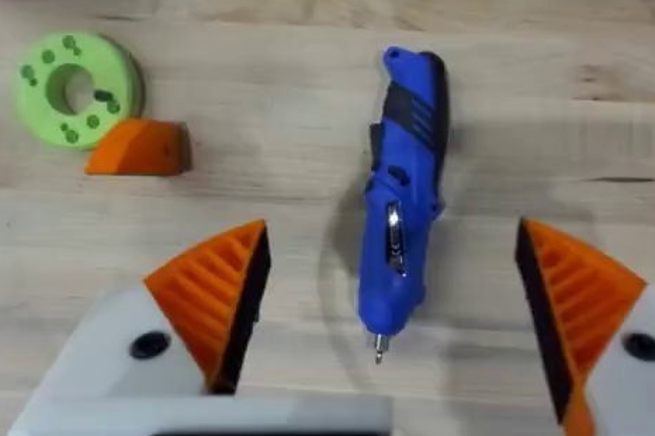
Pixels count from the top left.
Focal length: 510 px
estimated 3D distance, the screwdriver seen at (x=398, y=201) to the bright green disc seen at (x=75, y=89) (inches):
10.5
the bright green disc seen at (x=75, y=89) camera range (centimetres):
39.6
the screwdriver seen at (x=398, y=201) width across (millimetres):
53
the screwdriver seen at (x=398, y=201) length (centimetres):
19.7
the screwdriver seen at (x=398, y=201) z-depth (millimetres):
353
